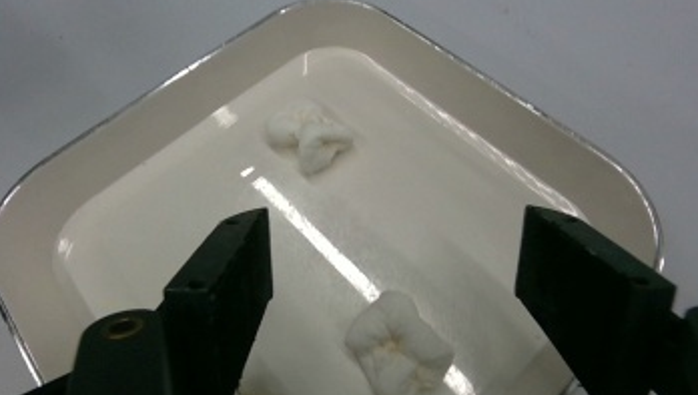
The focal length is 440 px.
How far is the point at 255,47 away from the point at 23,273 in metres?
0.106

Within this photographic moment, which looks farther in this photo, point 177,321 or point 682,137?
point 682,137

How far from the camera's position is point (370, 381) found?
0.368 ft

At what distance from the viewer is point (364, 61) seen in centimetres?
17.1

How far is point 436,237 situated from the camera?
0.433 ft

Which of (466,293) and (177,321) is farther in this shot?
(466,293)

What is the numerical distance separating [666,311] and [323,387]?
0.266 ft

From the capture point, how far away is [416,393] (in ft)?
0.351

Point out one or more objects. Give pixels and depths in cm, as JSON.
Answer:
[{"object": "tray floor", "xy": [436, 199], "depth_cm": 13.9}]

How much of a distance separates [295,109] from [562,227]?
9.7cm

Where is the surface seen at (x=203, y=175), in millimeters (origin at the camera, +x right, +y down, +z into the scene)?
(-50, -8, 151)

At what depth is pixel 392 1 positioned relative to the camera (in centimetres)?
19.2

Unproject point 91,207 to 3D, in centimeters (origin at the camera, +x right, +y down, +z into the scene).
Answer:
(-8.7, 0.3, 14.9)

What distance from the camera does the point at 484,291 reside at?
0.402ft

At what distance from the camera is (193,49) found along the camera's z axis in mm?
186

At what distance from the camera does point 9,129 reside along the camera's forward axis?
0.172 metres

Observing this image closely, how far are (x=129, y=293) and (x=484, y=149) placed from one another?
0.122m

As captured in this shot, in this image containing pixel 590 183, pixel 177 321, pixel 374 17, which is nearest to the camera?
pixel 177 321
